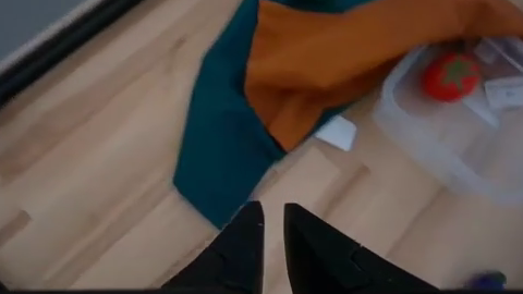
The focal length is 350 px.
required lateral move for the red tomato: right
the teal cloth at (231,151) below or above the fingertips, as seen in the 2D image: above
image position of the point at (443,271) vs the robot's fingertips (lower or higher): lower
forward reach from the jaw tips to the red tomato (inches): 11.5
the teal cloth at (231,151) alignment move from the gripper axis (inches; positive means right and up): -0.8, -2.2
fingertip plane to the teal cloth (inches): 9.5
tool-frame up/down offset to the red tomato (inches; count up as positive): +0.7
